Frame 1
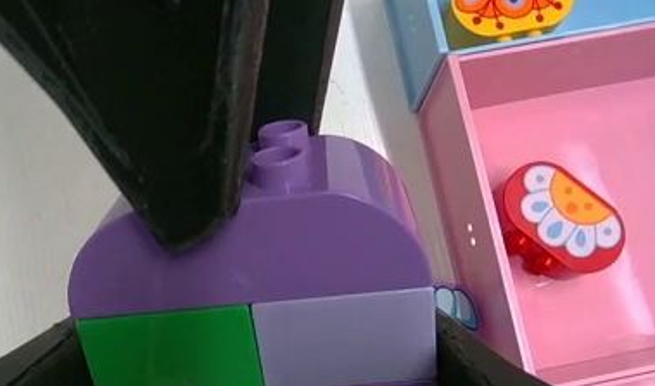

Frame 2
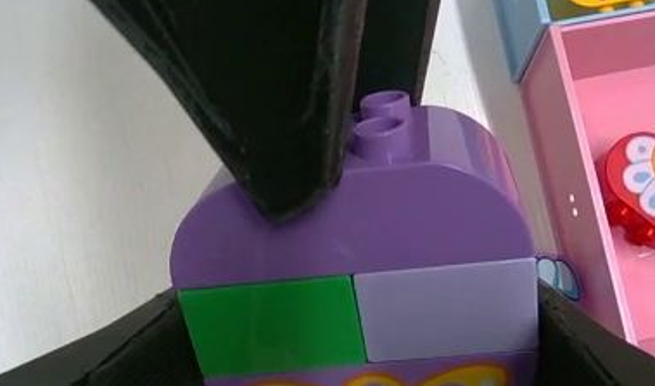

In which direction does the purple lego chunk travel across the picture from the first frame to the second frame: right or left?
right

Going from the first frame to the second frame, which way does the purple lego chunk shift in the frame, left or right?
right

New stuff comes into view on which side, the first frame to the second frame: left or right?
left

